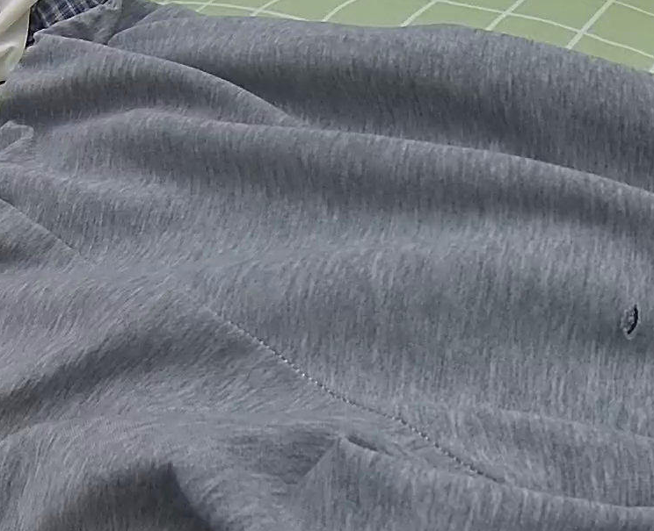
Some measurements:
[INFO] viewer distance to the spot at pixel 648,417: 140 mm
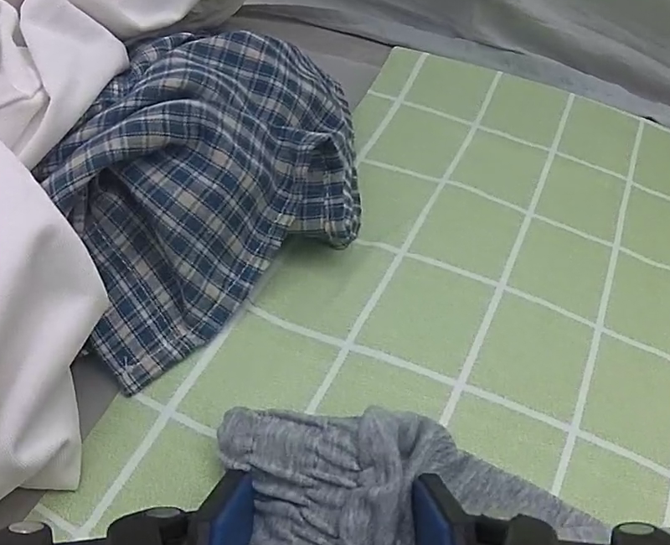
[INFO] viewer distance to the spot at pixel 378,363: 197 mm
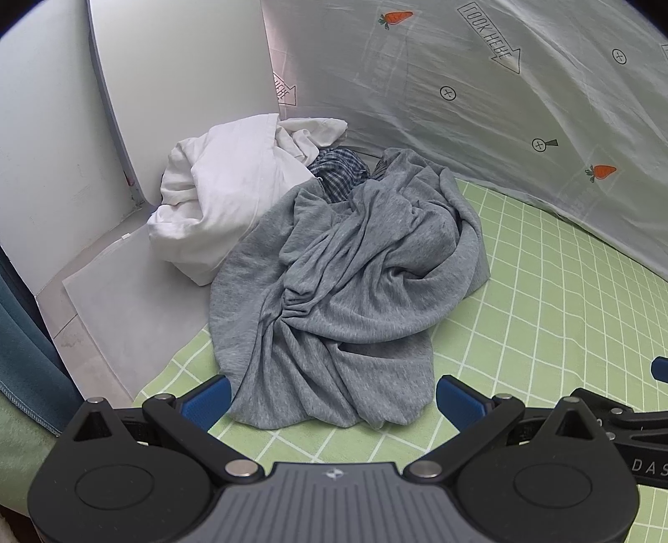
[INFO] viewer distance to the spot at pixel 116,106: 325 mm
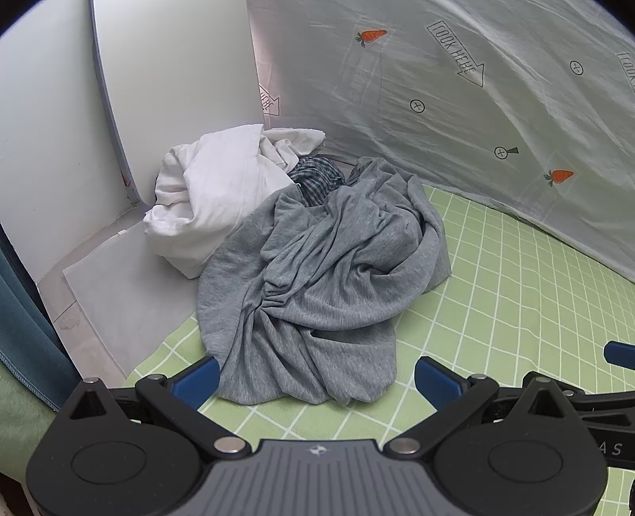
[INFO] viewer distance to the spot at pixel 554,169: 418 mm
